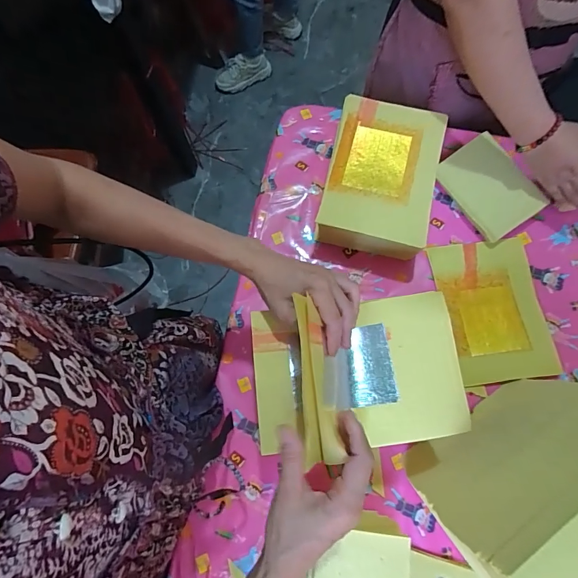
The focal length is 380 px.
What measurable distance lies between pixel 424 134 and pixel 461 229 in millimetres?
173

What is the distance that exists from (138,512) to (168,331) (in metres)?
0.219

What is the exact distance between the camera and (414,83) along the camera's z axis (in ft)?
2.353

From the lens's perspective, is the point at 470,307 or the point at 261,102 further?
the point at 261,102

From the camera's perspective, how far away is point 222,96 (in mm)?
1620

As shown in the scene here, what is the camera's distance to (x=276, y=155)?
27.09 inches

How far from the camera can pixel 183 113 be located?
146.4 cm

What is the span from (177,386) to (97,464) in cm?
20.4

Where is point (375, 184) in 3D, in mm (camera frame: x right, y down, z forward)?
(135, -163, 590)

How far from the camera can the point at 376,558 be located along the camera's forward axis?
44.9 centimetres

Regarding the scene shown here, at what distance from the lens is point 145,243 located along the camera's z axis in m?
0.402

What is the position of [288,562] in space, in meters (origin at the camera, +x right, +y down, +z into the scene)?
(0.000, 0.222, 0.309)

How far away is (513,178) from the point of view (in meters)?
0.625

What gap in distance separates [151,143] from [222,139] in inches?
11.23

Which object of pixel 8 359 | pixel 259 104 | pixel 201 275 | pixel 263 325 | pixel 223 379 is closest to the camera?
pixel 8 359

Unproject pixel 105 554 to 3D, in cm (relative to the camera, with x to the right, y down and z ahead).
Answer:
(-12.6, 18.2, 26.1)

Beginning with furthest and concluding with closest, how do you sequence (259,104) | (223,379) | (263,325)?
(259,104), (223,379), (263,325)

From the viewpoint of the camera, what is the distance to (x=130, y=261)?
81.4 cm

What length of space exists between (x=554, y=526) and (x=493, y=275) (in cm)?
41.8

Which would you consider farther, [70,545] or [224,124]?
[224,124]

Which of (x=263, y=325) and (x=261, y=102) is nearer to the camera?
(x=263, y=325)

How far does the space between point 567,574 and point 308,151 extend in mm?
639

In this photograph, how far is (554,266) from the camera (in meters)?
0.634
